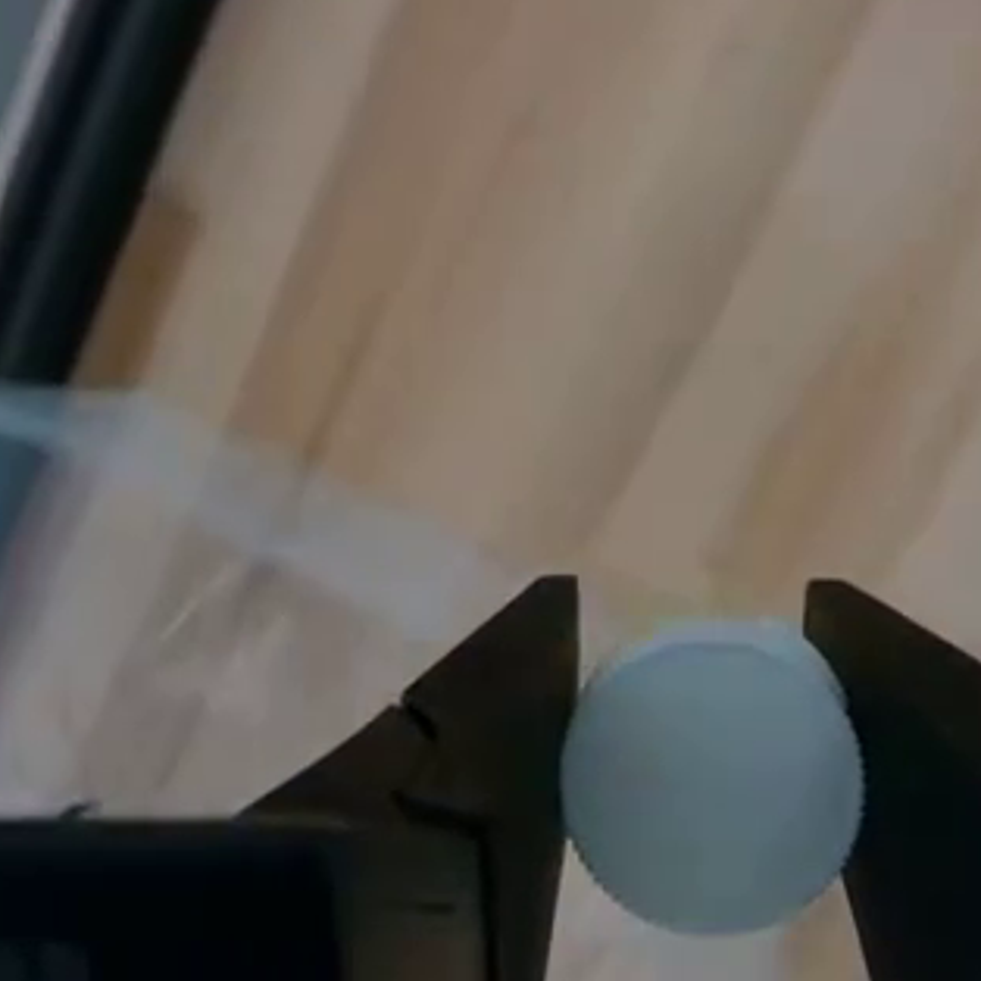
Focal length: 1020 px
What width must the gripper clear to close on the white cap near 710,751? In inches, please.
Close to 1 in.
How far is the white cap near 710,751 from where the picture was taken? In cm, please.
Roughly 8 cm.
